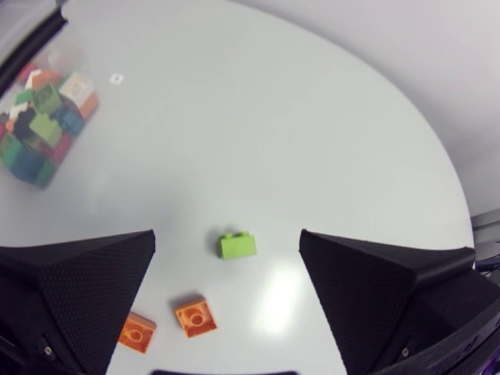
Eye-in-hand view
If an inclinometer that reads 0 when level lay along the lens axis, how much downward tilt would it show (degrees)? 71°
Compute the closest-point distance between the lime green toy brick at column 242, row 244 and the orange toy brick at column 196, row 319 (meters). 0.044 m
